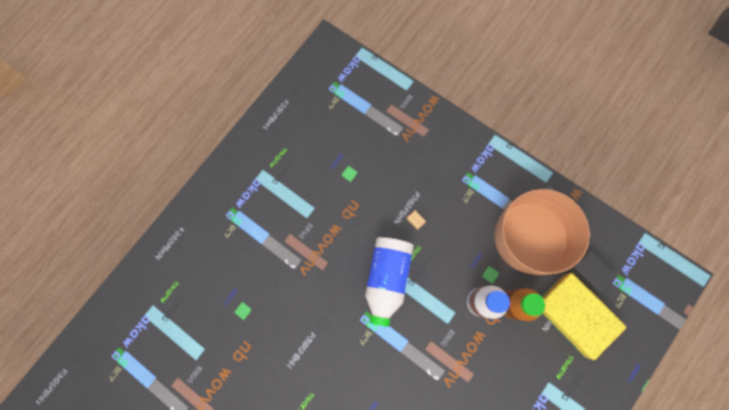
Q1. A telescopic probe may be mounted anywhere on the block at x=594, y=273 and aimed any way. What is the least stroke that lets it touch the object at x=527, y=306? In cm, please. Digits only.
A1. 8.3

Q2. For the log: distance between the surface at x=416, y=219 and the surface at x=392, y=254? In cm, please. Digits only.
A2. 8.9

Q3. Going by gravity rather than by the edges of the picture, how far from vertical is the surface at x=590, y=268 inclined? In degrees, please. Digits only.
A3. 90

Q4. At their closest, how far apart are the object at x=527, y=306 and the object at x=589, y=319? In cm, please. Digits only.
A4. 1.0

